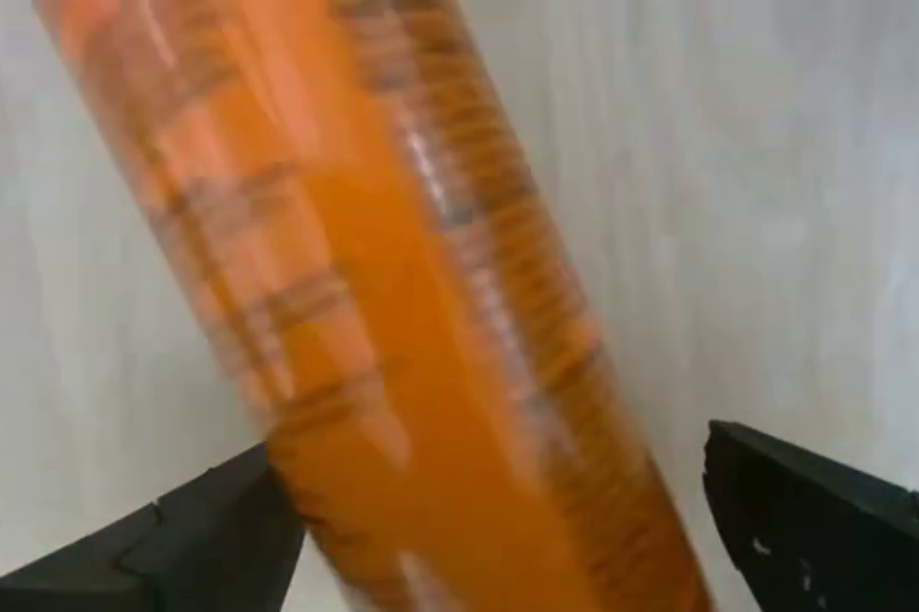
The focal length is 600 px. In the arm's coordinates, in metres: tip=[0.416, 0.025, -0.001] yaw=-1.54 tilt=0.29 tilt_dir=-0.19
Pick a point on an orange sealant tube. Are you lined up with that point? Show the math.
Orange sealant tube: at (309, 138)
Where the gripper would land: (502, 439)
Gap right in the image ≈ -0.028 m
Gap up in the image ≈ 0.043 m
Image right, in the arm's axes = (cos(yaw), sin(yaw)) = (cos(-1.54), sin(-1.54)) = (0.031, -1.000)
Image up, in the arm's axes = (-sin(yaw), cos(yaw)) = (1.000, 0.031)
Move = gap right × image right + gap up × image up = -0.028 × (0.031, -1.000) + 0.043 × (1.000, 0.031) = (0.042, 0.029) m
New position = tip + move = (0.416, 0.025) + (0.042, 0.029) = (0.458, 0.054) m
Length of the move = √(0.042² + 0.029²) = 0.051 m
Lined up (within 0.02 m)? 0.051 ≥ 0.02, so no
